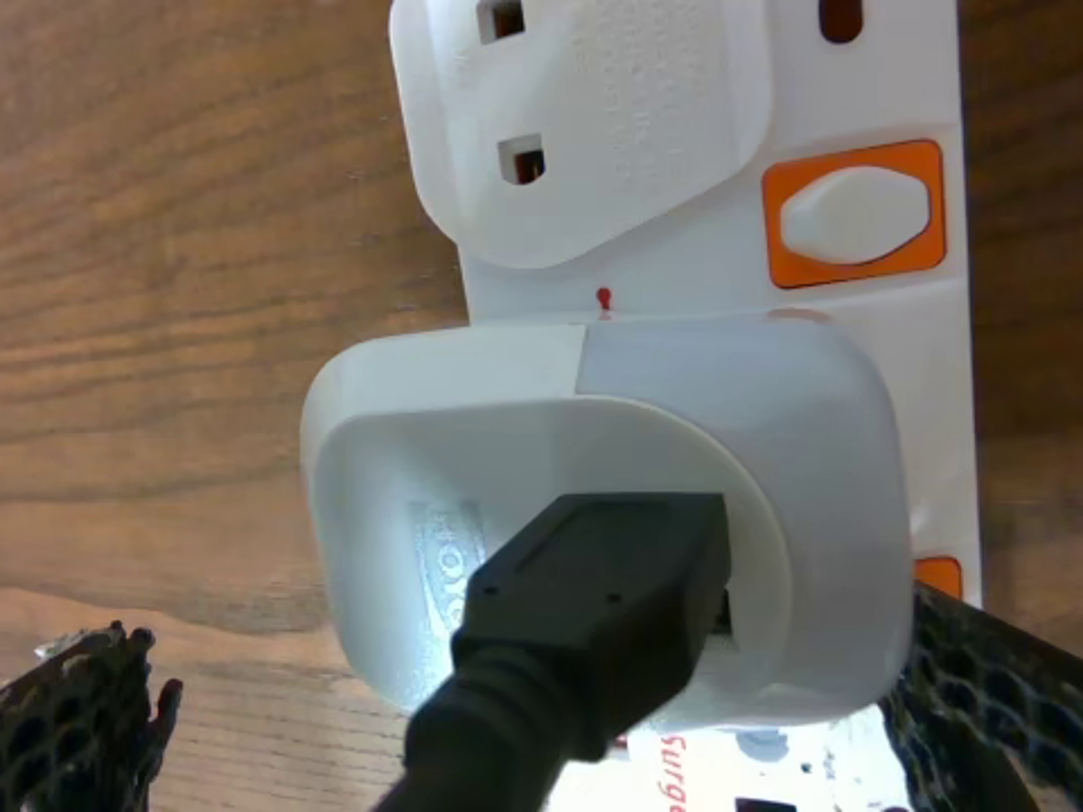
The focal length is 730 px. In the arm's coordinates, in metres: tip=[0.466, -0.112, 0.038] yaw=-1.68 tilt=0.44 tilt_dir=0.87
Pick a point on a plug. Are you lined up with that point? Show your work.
Plug: pixel (590, 102)
Spot straight below the gripper: (478, 671)
Gap right in the picture ~ 0.008 m
Gap up in the picture ~ 0.071 m
Picture right, in the arm's axes = (cos(yaw), sin(yaw)) = (cos(-1.68), sin(-1.68)) = (-0.109, -0.994)
Picture up, in the arm's axes = (-sin(yaw), cos(yaw)) = (0.994, -0.109)
Move = gap right * picture right + gap up * picture up = 0.008 * (-0.109, -0.994) + 0.071 * (0.994, -0.109) = (0.070, -0.016) m
New position = tip + move = (0.466, -0.112) + (0.070, -0.016) = (0.536, -0.128) m
Length of the move = sqrt(0.070**2 + (-0.016)**2) = 0.072 m
Lined up (within 0.02 m)? 0.072 >= 0.02, so no
